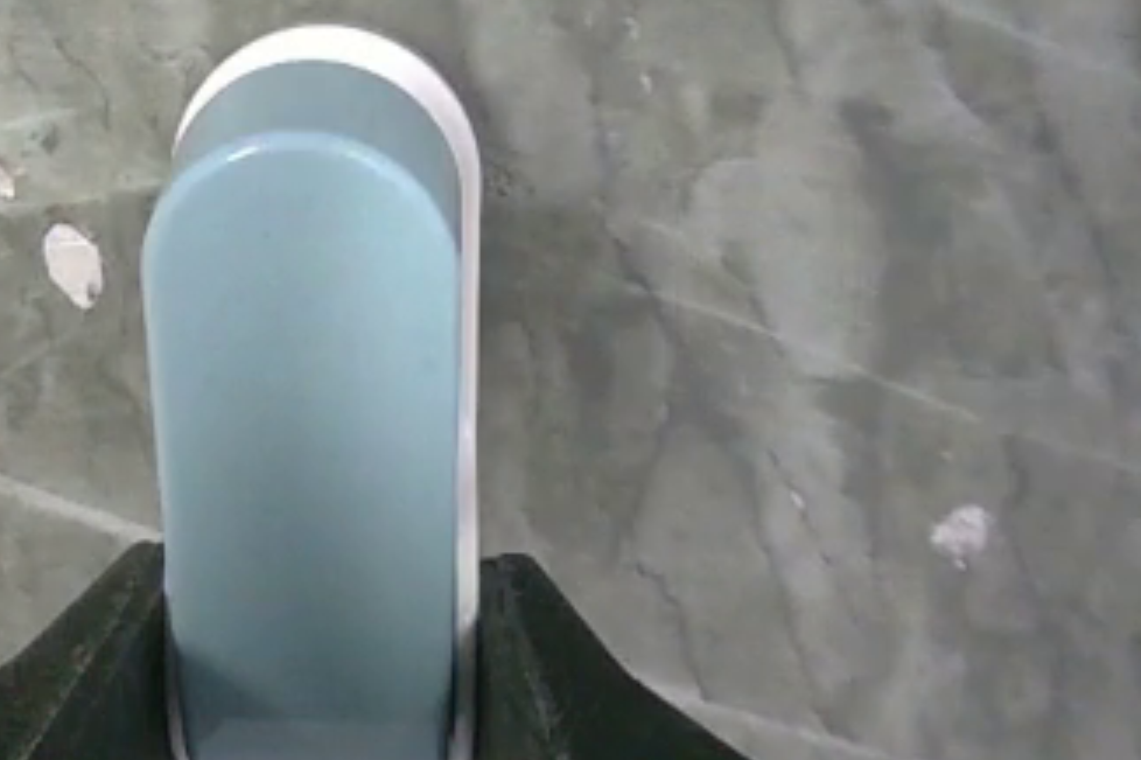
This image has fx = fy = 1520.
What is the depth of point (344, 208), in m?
0.098
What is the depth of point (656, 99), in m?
0.143
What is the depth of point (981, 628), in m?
0.161
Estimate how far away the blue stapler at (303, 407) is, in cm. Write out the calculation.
Physical span ≈ 2.3 cm
Edges: (151, 406), (476, 409)
Span in pixels = √((476 − 151)² + (409 − 406)²) = 325 px
Depth = focal length × physical span / span in pixels = 1520 × 2.3 / 325 = 10.8 cm
